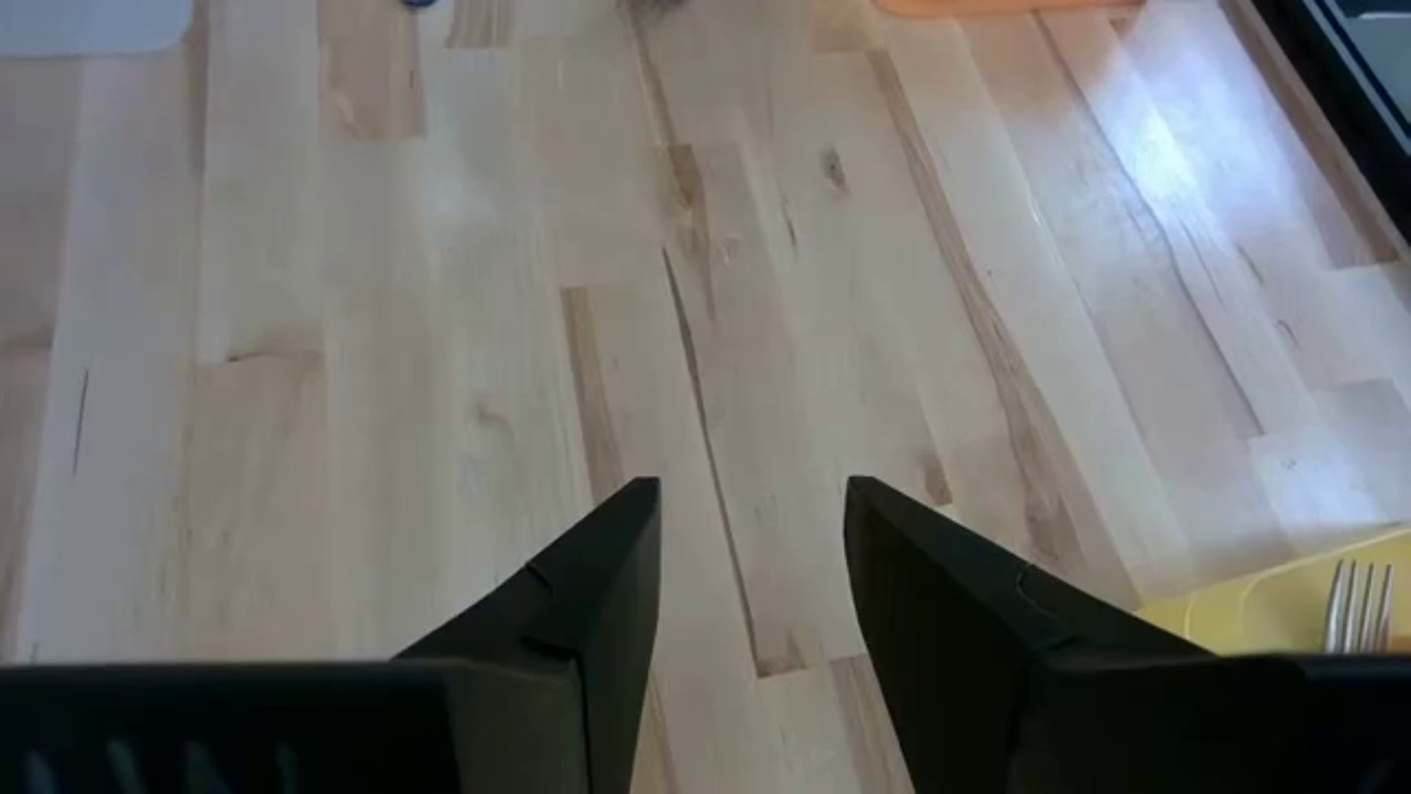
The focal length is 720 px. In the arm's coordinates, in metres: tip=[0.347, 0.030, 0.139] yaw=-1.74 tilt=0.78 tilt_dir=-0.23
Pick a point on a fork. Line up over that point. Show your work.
Fork: pixel (1359, 616)
Where the gripper would land: (708, 626)
Error right in the picture: about 0.245 m
Error up in the picture: about 0.006 m
Picture right, in the arm's axes = (cos(yaw), sin(yaw)) = (cos(-1.74), sin(-1.74)) = (-0.168, -0.986)
Picture up, in the arm's axes = (-sin(yaw), cos(yaw)) = (0.986, -0.168)
Move = error right * picture right + error up * picture up = 0.245 * (-0.168, -0.986) + 0.006 * (0.986, -0.168) = (-0.035, -0.243) m
Target = tip + move = (0.347, 0.030) + (-0.035, -0.243) = (0.312, -0.213) m
Distance to move = sqrt((-0.035)^2 + (-0.243)^2) = 0.246 m
Lined up to begin with (within 0.02 m)? 0.246 >= 0.02, so no
